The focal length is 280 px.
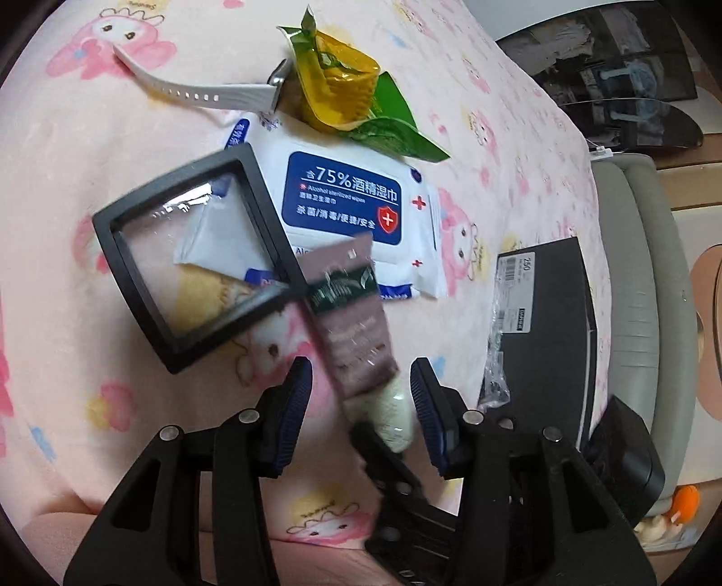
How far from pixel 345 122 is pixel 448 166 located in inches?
5.02

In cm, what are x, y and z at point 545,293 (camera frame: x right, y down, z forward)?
(19.0, -0.2, 23.8)

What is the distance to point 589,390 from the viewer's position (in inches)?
13.61

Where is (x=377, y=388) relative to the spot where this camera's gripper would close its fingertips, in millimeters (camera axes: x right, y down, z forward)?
(10, 15, 11)

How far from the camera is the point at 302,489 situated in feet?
0.45

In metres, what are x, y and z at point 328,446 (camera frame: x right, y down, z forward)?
(-0.018, 0.090, 0.146)

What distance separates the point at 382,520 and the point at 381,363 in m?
0.08

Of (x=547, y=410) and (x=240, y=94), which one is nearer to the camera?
(x=240, y=94)

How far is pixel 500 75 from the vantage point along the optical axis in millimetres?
474

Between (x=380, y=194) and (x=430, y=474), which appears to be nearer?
(x=380, y=194)

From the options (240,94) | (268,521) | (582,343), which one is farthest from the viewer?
(582,343)

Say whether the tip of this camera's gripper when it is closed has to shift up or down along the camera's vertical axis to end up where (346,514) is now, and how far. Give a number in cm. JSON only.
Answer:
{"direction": "down", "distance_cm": 12.1}

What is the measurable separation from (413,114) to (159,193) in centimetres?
21.6

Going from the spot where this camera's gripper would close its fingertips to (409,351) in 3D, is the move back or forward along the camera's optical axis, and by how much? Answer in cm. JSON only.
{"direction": "forward", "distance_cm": 4.8}

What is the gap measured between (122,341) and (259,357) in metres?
0.07

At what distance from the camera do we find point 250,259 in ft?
0.37

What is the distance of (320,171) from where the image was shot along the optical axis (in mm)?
137

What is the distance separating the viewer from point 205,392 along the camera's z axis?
0.10m

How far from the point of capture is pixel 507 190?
0.32 m

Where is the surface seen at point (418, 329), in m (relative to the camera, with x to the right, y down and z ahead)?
(0.040, 0.023, 0.184)

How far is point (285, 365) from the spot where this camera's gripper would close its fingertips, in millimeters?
37

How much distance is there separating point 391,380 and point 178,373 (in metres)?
0.11

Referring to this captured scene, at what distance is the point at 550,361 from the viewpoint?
20.5 cm

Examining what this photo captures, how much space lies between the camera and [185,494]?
0.159ft

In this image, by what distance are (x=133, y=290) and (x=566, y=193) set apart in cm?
86.8

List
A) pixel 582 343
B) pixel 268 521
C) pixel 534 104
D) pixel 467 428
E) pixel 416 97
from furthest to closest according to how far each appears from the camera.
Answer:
pixel 534 104, pixel 416 97, pixel 582 343, pixel 268 521, pixel 467 428

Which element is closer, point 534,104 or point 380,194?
point 380,194
